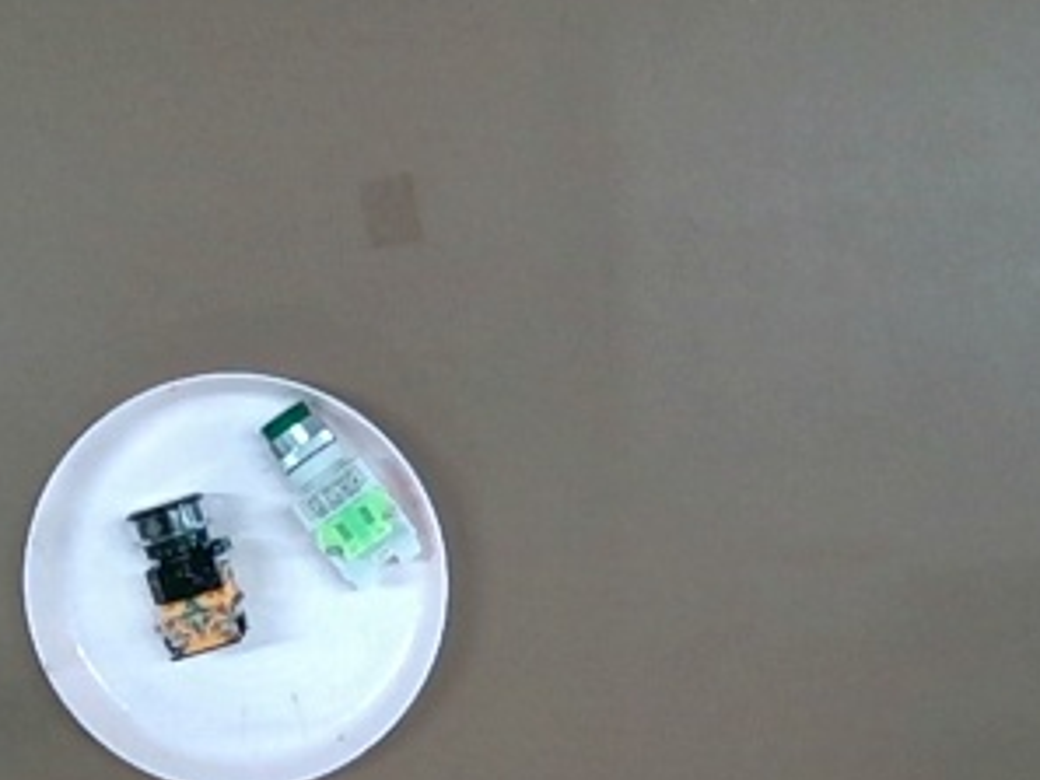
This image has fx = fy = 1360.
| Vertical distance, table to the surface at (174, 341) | 0 cm |
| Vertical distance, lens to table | 60 cm |
